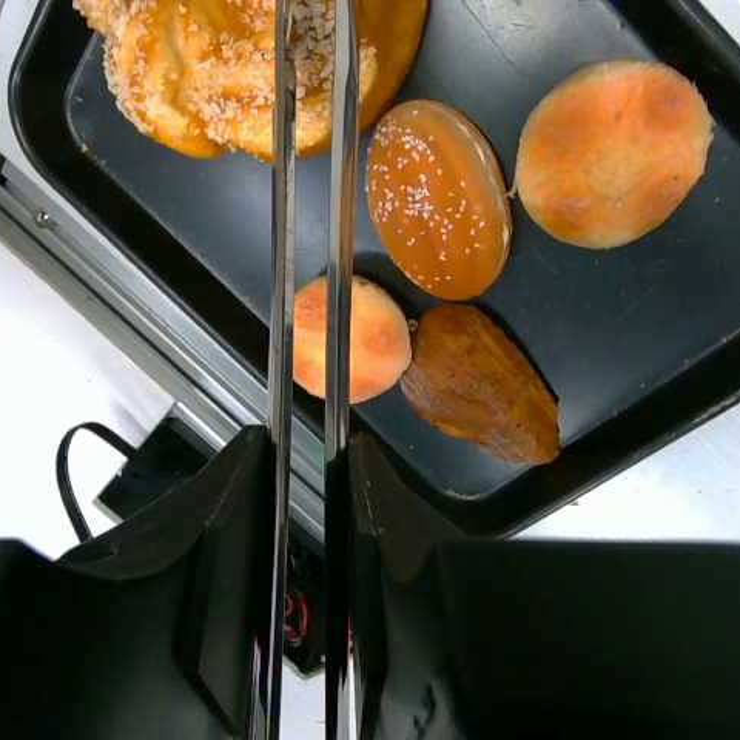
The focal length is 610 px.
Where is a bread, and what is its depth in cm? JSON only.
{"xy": [438, 198], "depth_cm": 23.1}
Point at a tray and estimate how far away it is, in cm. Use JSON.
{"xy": [702, 332], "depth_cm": 26.6}
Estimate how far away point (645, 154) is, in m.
0.214
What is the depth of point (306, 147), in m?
0.210
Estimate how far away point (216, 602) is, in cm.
8.8
